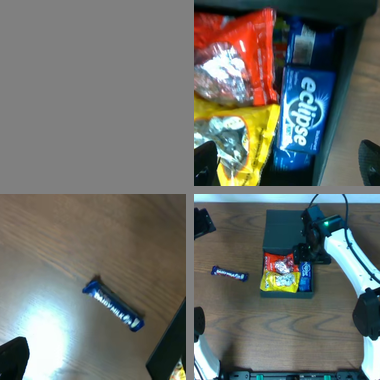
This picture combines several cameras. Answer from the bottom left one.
sideways alignment to the Dairy Milk bar located at (113, 303): right 19 mm
tool tip to the Dairy Milk bar located at (113, 303) along axis: 216 mm
